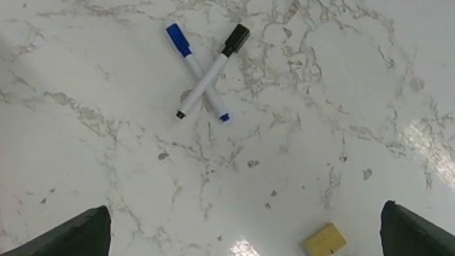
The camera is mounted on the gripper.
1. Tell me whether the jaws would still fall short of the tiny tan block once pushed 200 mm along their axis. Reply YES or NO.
NO
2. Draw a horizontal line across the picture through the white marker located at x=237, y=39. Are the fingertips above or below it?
below
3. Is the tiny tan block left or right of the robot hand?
right
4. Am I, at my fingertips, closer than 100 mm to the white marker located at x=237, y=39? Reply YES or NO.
NO
